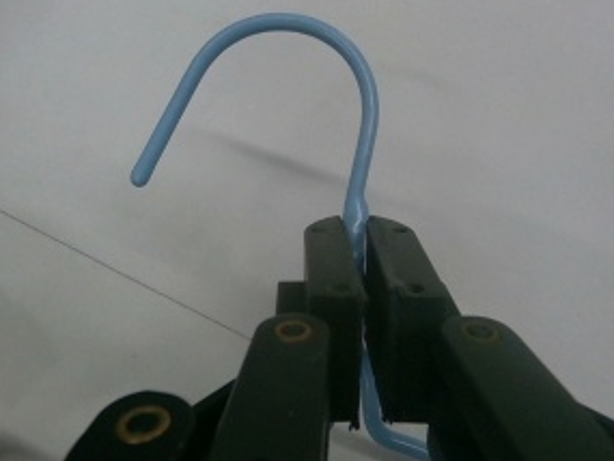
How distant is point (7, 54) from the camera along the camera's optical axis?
18.8 cm

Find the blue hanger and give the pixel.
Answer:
[369,104]

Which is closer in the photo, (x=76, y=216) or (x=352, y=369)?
(x=352, y=369)

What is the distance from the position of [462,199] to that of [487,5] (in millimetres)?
80

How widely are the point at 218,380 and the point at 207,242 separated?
0.149 feet

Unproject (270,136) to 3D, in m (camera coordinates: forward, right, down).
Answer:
(0.169, -0.013, -0.034)

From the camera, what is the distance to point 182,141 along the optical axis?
171 millimetres

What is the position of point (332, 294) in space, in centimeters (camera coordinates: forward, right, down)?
(7.3, 0.4, 1.0)

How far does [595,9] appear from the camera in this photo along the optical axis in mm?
173

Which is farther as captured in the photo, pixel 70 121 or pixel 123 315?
pixel 70 121

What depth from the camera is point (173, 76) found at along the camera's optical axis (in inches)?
7.07

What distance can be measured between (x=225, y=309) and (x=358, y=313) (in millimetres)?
88

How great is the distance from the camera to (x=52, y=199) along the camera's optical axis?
0.555 ft

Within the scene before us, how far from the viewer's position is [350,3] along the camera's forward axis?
182 mm

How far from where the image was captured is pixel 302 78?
175mm

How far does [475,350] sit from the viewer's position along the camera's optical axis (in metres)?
0.064

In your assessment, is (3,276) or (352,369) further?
(3,276)

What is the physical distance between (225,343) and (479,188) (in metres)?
0.098
